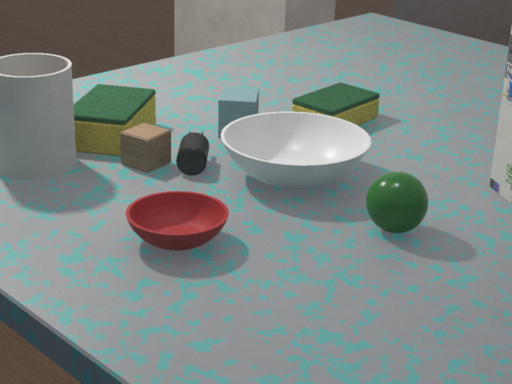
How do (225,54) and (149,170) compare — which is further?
(225,54)

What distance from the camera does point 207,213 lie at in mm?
823

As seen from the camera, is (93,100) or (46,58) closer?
(46,58)

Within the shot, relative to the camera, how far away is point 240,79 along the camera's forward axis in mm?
1217

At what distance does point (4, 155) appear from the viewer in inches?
35.71

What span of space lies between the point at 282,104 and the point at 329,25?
1.282 ft

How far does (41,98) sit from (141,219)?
0.165 metres

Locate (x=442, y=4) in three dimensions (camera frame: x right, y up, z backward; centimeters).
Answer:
(74.7, 75.0, -384.5)

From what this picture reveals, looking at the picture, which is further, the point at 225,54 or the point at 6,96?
the point at 225,54

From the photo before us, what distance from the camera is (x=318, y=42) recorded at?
54.79 inches

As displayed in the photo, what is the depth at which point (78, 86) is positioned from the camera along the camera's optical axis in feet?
3.844

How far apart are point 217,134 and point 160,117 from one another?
8.2cm

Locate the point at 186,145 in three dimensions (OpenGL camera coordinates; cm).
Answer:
(-6.8, 4.5, -92.7)

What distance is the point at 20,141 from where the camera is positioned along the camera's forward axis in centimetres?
89.5

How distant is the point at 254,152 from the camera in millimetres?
959

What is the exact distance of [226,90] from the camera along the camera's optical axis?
1036 mm

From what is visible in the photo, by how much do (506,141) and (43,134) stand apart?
16.93 inches
